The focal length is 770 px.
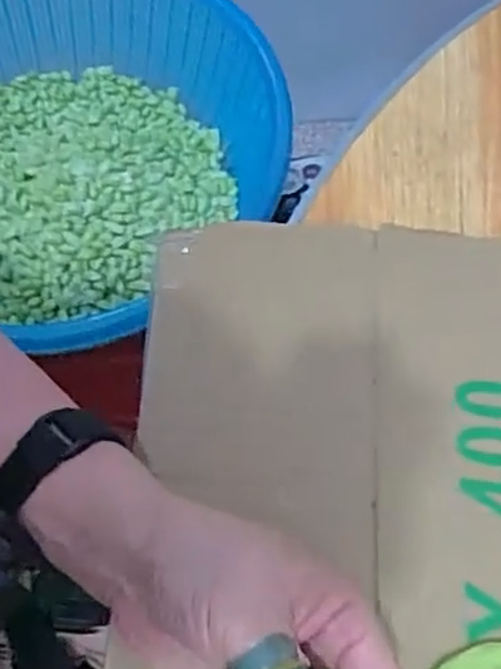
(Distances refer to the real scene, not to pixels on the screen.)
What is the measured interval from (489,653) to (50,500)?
196 millimetres

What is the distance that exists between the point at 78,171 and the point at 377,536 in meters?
0.423

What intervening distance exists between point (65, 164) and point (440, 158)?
1.122 ft

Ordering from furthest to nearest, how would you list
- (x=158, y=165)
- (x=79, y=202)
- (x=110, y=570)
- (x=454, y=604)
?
(x=158, y=165), (x=79, y=202), (x=454, y=604), (x=110, y=570)

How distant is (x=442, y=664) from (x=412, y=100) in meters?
0.314

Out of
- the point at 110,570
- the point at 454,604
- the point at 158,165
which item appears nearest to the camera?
the point at 110,570

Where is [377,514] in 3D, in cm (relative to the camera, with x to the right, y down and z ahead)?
(5.8, 8.3, 36.9)

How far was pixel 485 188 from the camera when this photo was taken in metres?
0.453

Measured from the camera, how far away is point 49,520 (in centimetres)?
31.9

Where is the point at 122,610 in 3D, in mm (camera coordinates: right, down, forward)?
(-51, 108, 303)

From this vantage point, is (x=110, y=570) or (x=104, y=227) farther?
(x=104, y=227)

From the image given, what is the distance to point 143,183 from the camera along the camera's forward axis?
666mm

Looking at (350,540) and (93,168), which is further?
(93,168)

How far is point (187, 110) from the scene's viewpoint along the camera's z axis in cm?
77.2

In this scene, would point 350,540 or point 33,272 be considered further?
point 33,272

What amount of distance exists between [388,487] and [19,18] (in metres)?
0.584

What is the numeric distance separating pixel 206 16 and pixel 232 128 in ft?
0.412

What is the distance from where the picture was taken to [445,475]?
14.83 inches

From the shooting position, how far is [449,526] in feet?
1.204

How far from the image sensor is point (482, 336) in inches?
15.88

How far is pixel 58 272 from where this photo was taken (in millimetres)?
625

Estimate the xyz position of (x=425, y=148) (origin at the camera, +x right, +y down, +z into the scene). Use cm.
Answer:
(10.1, -10.9, 45.9)

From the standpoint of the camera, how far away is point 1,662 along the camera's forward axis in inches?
19.13
